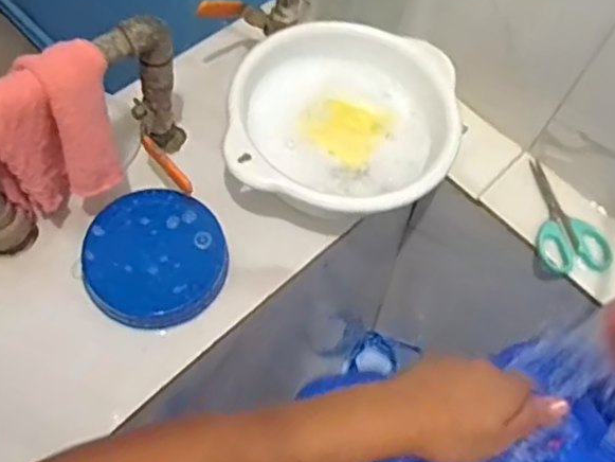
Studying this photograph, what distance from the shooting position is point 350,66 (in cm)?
65.0

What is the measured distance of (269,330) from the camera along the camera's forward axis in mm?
662

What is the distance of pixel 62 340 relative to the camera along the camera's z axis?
0.525 metres

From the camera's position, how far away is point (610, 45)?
21.65 inches

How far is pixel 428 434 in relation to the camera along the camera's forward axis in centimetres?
42.7

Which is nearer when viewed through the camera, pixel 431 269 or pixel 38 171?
pixel 38 171

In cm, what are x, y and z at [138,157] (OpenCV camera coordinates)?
(-16.2, -7.0, 62.2)

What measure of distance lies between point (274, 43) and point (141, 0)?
0.907 m

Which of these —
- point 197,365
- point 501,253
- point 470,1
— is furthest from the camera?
point 501,253

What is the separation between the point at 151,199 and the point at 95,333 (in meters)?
0.124

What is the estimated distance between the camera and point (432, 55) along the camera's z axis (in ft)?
2.047

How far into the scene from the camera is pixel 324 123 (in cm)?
61.8

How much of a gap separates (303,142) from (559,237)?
0.253m

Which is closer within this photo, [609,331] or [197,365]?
[609,331]

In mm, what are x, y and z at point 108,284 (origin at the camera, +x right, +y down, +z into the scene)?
(-165, 43, 547)

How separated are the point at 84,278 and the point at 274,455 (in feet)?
0.798

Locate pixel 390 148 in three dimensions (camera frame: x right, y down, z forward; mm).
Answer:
(75, -77, 619)

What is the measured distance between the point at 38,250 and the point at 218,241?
16.0 cm

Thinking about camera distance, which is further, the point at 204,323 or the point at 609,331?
the point at 204,323

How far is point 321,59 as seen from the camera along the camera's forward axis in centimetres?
64.1

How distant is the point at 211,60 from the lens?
27.66 inches

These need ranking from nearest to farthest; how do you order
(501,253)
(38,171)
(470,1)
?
(38,171)
(470,1)
(501,253)

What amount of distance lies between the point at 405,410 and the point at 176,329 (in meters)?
0.215
